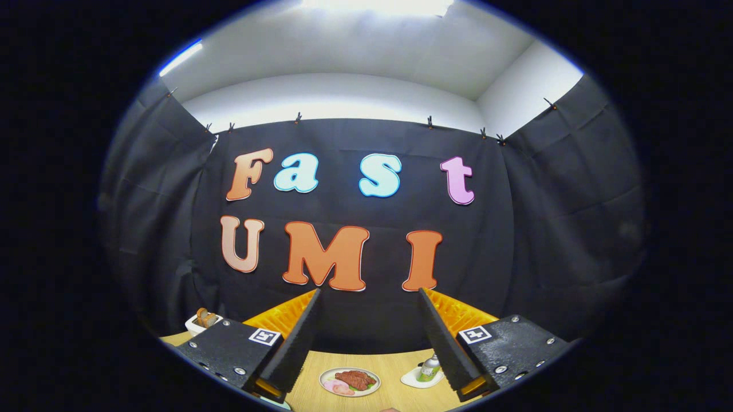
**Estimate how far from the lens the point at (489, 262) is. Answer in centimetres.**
75.0cm

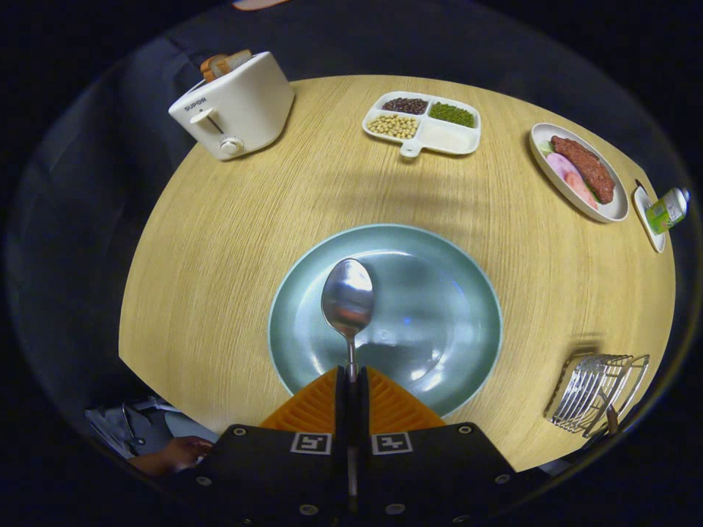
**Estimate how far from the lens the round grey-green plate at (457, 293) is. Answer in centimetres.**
20.5cm

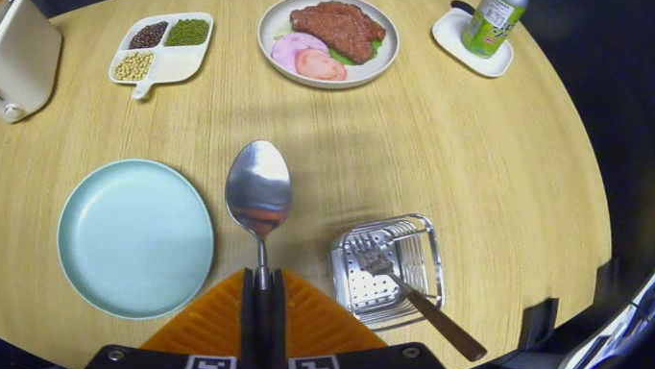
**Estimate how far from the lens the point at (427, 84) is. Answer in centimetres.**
40.8cm

